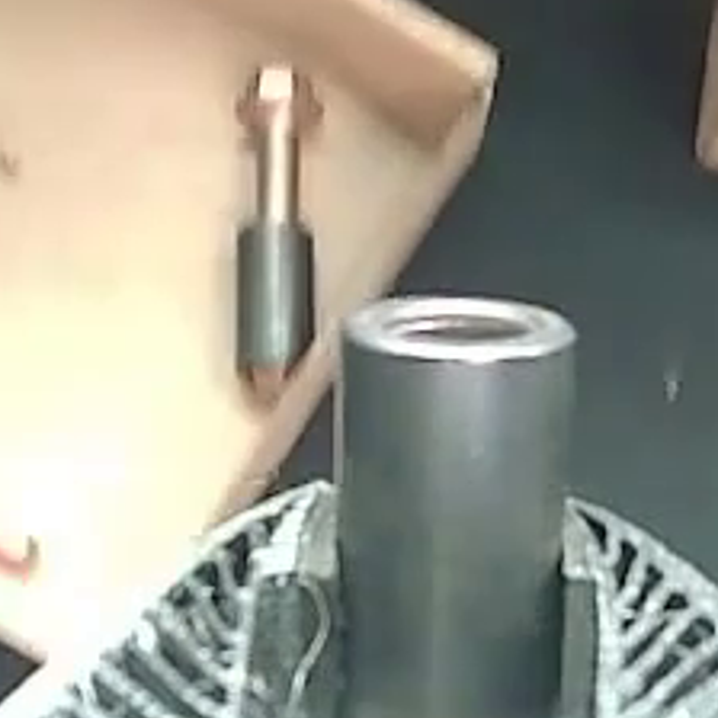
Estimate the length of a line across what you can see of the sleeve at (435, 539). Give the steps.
Physical size ≈ 1.7 cm
Edges: (342, 537), (560, 544)
Size in the image = √((560 - 342)² + (544 - 537)²) = 218 px
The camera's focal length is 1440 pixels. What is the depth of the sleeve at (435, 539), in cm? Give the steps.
Depth = focal length · physical size / size in the image = 1440 · 1.7 / 218 = 11.2 cm
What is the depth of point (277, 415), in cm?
32.6
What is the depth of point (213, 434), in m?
0.34
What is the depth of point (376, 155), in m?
0.37
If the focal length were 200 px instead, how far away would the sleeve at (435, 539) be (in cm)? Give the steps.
Depth = focal length · physical size / size in the image = 200 · 1.7 / 218 = 1.6 cm
